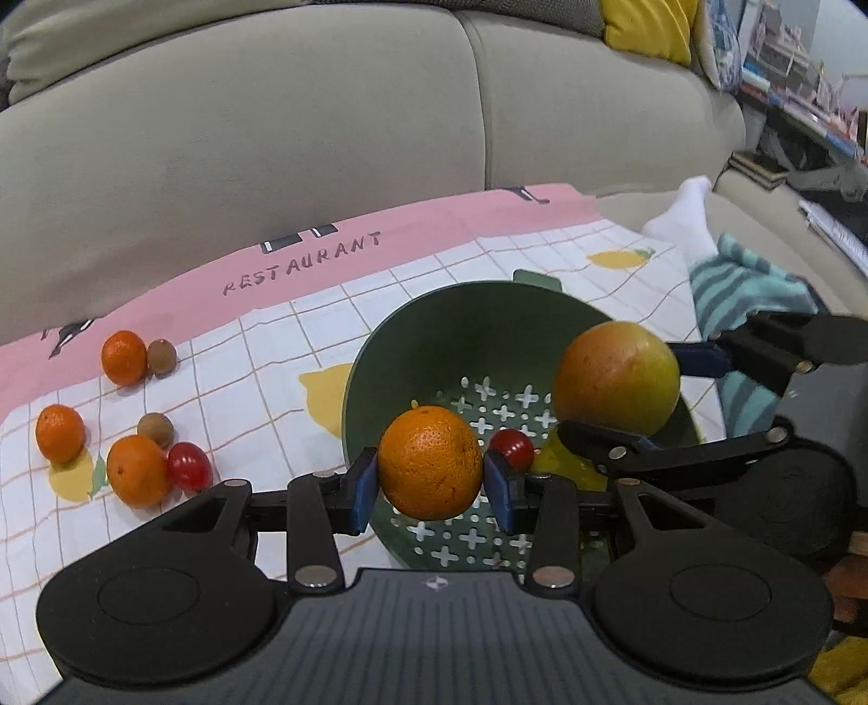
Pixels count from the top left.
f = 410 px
Query: depth from camera for the orange at <429, 456>
Result: Roughly 13.0 cm
Query: the orange at <429, 456> how wide
Result: Roughly 3.6 cm
Query: What is the distance between the green colander at <477, 348> and the orange at <429, 456>, measured point to point?
Result: Roughly 15.0 cm
